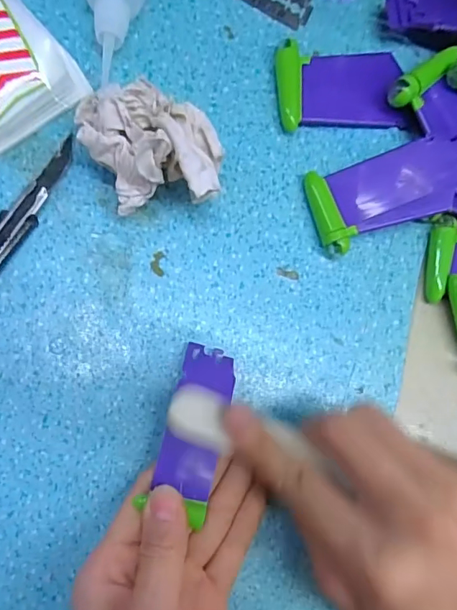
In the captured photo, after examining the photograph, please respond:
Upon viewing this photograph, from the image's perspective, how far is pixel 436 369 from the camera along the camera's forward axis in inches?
9.76

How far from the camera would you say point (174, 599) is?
155 mm

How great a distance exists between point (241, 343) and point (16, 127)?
146mm

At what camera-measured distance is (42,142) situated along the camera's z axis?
8.76 inches

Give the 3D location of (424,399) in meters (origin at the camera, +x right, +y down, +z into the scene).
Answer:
(0.104, 0.052, 0.244)

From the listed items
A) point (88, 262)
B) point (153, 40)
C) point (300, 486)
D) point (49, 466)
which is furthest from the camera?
point (153, 40)

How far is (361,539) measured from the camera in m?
0.154

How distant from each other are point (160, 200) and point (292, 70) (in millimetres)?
94

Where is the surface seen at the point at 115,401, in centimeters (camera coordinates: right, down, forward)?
(-5.4, 4.6, 20.8)

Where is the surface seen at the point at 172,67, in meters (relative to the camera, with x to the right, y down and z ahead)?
(-0.029, -0.118, 0.242)

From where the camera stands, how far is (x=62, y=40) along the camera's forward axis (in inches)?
9.12

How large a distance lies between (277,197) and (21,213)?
0.415ft

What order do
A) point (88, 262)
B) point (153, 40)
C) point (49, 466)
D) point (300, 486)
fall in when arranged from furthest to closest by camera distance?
point (153, 40) > point (88, 262) > point (49, 466) > point (300, 486)

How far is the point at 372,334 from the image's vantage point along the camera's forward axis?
0.242 m

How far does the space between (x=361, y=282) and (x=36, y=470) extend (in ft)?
0.617

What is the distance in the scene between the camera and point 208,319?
0.225 m

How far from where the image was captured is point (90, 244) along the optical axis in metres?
0.218

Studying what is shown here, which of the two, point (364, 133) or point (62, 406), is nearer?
point (62, 406)

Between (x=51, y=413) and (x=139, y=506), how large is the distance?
0.060m

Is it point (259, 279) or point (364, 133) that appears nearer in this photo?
point (259, 279)

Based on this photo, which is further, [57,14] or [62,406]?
[57,14]

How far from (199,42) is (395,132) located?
113 mm

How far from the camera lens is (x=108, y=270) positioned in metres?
0.219
